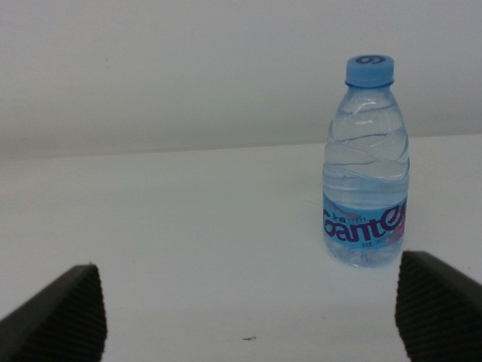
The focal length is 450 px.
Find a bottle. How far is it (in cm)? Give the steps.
Position in the image: (366, 170)
Opposite edges: (325, 158), (408, 163)
Size in the image = √((408 - 325)² + (163 - 158)²) = 83 px
True size ≈ 6.0 cm
Depth = focal length · true size / size in the image = 450 · 6.0 / 83 = 32.5 cm
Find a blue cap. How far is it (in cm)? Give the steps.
Position in the image: (370, 68)
Opposite edges: (346, 70), (392, 72)
Size in the image = √((392 - 346)² + (72 - 70)²) = 46 px
True size ≈ 3.0 cm
Depth = focal length · true size / size in the image = 450 · 3.0 / 46 = 29.3 cm
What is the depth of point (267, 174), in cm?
54.0
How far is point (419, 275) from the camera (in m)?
0.104
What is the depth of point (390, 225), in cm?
33.5
